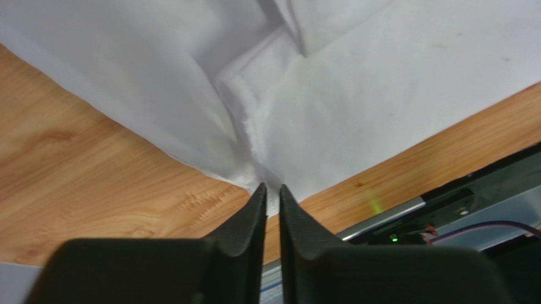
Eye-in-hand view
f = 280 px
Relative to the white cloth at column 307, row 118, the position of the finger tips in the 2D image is lower.
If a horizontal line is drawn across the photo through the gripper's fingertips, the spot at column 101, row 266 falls below it.
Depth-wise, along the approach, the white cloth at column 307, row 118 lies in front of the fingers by 2.7cm.
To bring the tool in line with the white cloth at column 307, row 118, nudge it right.
